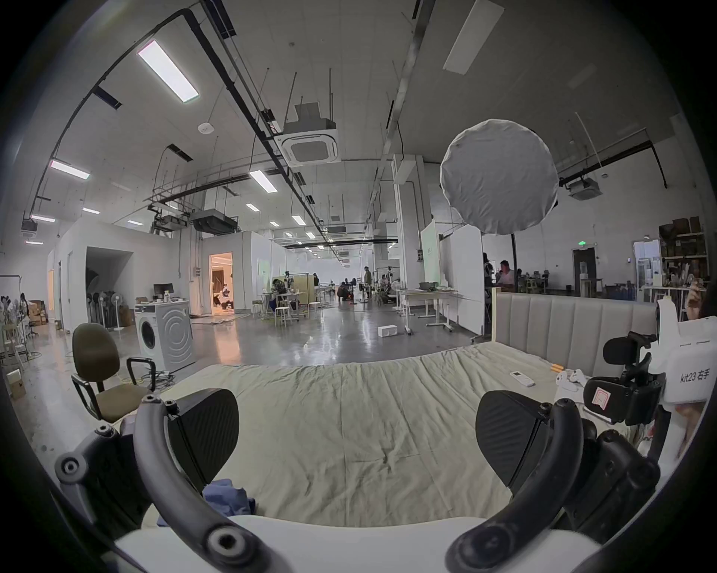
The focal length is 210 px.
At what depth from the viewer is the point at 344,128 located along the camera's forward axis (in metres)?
4.819

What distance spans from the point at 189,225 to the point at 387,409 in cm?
859.1

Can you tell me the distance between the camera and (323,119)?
268.9 cm

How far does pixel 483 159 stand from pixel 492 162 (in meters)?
0.063

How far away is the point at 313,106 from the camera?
3.801m

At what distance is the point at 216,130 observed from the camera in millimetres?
3743

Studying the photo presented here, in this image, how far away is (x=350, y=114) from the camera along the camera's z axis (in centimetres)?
428.7

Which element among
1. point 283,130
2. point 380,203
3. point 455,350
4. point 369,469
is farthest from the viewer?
point 380,203

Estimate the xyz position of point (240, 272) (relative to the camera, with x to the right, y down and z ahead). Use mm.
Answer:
(-4186, -529, 6794)

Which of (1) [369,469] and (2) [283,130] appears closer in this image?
(1) [369,469]

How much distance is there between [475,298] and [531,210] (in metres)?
2.144

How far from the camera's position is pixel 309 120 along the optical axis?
8.776 feet

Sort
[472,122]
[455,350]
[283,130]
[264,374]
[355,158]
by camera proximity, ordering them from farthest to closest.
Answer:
[355,158] > [472,122] > [283,130] > [455,350] > [264,374]

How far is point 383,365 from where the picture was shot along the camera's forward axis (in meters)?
1.159

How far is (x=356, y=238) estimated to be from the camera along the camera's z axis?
850.3cm

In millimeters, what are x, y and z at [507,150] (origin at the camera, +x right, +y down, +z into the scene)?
(908, -840, 907)

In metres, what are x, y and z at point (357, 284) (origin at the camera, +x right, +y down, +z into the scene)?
(-0.034, -0.127, 8.096)

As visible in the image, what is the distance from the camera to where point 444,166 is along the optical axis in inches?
47.75

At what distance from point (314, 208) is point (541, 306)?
902.5cm

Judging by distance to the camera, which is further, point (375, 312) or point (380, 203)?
point (380, 203)

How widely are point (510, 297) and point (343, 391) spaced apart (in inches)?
44.91

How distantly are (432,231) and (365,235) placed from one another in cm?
452.2

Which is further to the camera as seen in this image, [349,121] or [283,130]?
[349,121]
